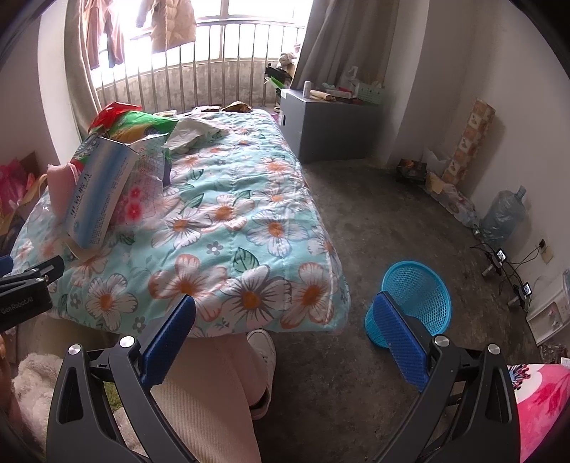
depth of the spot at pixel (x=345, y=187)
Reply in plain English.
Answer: Roughly 4.0 feet from the viewpoint.
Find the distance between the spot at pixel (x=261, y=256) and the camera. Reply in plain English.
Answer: Maybe 0.7 feet.
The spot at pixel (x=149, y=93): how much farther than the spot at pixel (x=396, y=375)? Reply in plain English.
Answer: 3.6 feet behind.
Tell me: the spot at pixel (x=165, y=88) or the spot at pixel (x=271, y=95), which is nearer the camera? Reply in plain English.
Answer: The nearer one is the spot at pixel (x=165, y=88).
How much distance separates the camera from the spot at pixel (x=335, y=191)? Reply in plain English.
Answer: 3.9 feet from the camera.
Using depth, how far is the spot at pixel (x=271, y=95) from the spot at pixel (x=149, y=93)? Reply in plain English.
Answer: Estimated: 4.6 feet.
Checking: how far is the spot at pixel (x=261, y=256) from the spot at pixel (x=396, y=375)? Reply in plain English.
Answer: 2.3 feet or so.
